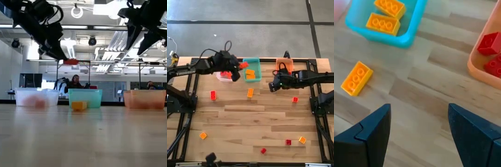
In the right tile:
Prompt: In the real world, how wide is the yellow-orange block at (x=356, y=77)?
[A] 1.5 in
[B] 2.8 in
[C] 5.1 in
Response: A

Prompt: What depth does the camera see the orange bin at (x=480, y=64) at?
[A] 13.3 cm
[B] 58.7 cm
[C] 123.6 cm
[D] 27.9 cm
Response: D

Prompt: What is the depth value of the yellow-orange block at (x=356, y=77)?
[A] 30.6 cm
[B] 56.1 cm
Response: A

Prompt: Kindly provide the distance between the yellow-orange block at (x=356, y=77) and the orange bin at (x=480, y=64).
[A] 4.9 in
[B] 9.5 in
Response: B

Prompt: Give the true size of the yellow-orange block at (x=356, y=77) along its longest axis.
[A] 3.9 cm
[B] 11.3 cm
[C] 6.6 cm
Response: C

